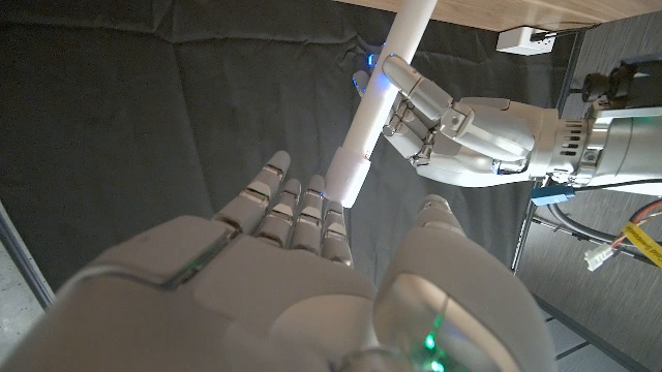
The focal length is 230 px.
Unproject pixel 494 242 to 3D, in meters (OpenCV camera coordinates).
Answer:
(0.653, 0.182, 0.939)

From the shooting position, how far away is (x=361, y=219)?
71.5cm

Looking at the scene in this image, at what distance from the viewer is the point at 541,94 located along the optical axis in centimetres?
79.7

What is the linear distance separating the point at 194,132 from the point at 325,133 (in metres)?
0.299

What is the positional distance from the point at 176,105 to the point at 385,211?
1.960ft

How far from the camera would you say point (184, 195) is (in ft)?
1.789

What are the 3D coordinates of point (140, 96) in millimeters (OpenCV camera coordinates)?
(-392, -182, 463)

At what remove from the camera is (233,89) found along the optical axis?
50.6 cm

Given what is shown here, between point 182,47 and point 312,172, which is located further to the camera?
point 312,172

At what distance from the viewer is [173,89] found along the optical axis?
47.5 centimetres

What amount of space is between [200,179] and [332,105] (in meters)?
0.360

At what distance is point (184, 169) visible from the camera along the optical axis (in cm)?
52.8

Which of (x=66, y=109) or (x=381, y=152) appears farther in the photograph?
(x=381, y=152)

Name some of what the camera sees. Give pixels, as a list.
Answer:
- short white connector (348, 177)

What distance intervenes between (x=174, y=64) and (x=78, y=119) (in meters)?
0.205

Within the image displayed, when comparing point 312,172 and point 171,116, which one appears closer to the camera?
point 171,116

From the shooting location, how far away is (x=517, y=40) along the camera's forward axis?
0.625m

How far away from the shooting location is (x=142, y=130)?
480mm
